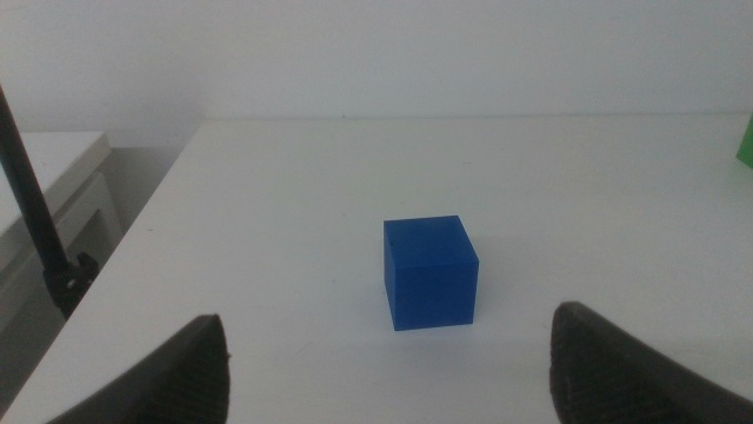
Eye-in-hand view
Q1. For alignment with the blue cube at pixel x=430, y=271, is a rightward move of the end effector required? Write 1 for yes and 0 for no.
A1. 1

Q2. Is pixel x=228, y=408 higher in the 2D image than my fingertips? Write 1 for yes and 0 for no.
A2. 0

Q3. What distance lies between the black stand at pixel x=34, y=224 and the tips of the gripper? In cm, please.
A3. 43.6

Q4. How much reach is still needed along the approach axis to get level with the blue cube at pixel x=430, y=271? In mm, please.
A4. 176

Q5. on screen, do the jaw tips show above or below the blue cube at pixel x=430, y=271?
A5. below

